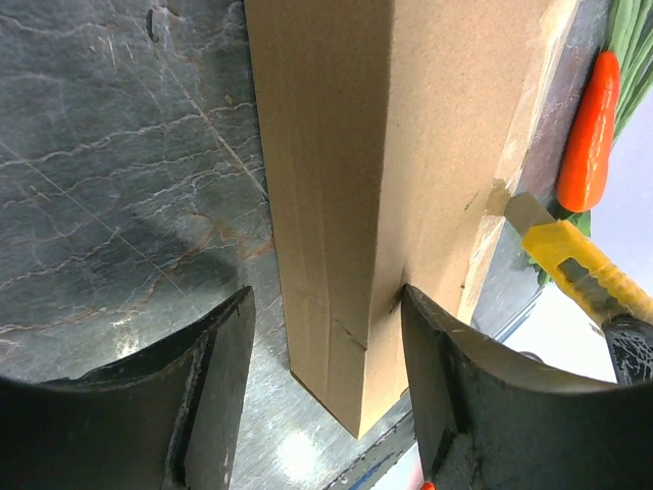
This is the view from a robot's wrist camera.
How far do the fingertips need to slide left or right to match up with the carrot @ x=584, y=173?
1. 0.25 metres left 2. 0.25 metres right
-> 2
whats the distance to the cardboard box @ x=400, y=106 from the gripper fingers
1. 0.14 metres 2. 0.03 metres 3. 0.08 metres 4. 0.05 metres
-> 3
Would a 0.1 metres advance of the TCP along its approach vector fall short of the carrot @ x=584, y=173?
1. No 2. Yes
-> 2
